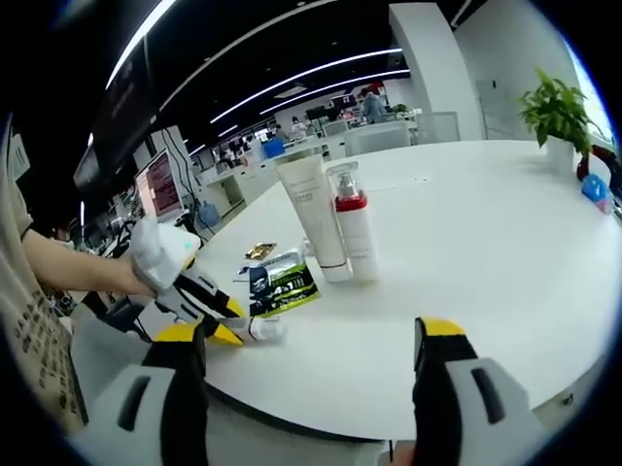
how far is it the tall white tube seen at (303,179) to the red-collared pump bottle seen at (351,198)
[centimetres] 6.1 cm
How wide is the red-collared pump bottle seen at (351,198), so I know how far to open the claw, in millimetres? 38 mm
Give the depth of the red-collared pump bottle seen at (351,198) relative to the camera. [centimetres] 22.6 cm
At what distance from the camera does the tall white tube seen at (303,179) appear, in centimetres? 23.7 cm
